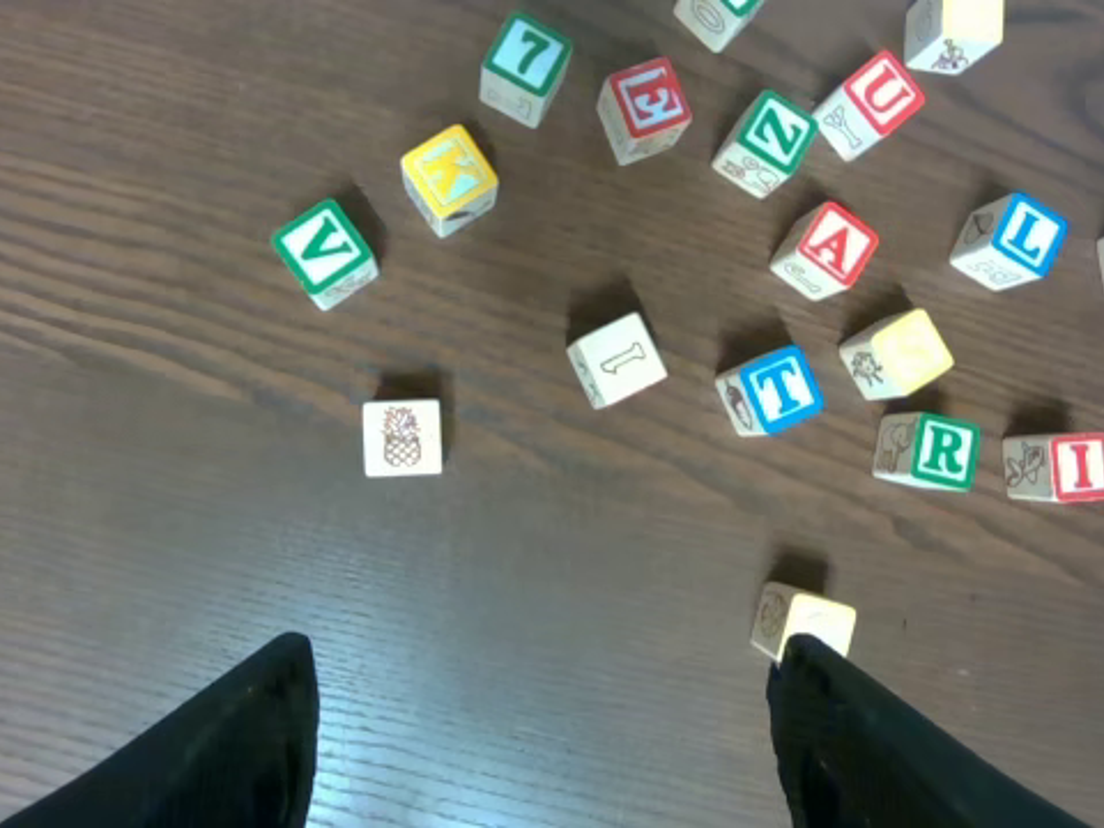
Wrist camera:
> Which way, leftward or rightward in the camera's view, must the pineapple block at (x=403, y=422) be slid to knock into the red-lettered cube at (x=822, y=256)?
Rightward
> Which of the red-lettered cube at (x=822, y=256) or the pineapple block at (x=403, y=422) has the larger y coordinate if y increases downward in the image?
The pineapple block
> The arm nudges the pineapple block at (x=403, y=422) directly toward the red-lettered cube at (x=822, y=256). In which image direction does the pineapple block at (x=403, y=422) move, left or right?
Right
